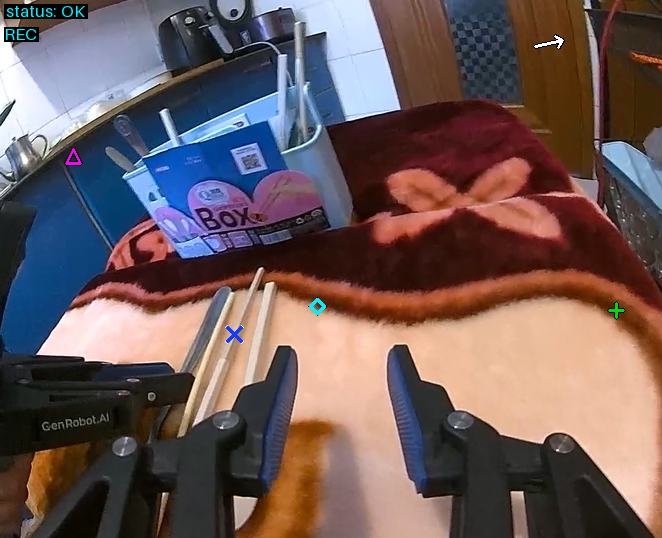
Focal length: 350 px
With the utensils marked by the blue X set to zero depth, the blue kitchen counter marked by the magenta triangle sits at 39.0 cm.
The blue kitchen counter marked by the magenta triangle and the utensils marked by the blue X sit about 72.6 cm from each other.
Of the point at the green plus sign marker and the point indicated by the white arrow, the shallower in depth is the point at the green plus sign marker.
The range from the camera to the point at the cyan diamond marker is 21.8 cm.
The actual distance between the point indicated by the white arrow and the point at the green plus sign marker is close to 135.8 cm.
